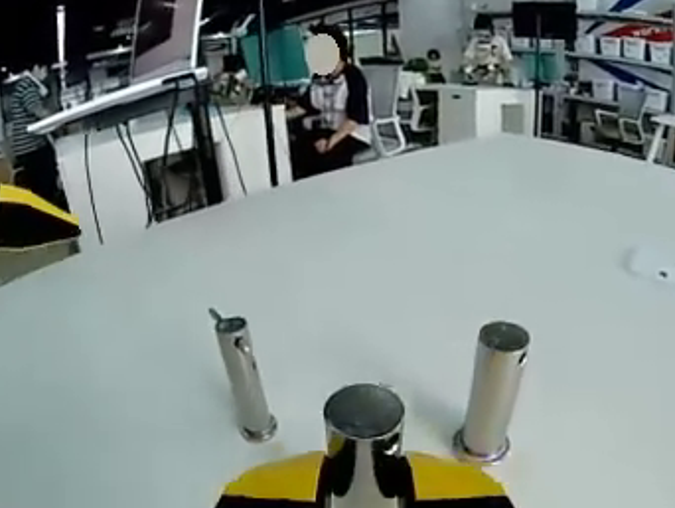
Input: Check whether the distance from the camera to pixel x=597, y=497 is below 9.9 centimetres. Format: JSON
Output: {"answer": false}
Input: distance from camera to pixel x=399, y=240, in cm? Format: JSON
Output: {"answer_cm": 38.8}
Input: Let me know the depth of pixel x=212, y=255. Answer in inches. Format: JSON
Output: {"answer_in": 15.2}
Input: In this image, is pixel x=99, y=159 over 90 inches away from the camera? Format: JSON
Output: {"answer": false}
